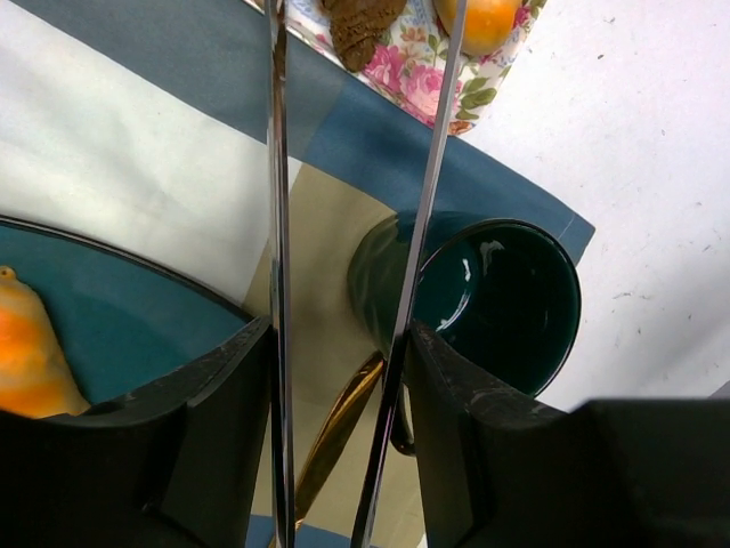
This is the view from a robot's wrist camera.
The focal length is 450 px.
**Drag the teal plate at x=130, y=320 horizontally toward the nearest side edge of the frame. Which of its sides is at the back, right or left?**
Right.

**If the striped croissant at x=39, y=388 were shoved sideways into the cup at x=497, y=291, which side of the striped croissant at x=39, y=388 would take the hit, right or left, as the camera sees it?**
Right.

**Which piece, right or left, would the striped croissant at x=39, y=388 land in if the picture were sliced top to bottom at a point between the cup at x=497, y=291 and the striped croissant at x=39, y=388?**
Left.

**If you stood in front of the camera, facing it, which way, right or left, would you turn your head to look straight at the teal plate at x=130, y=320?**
Right.

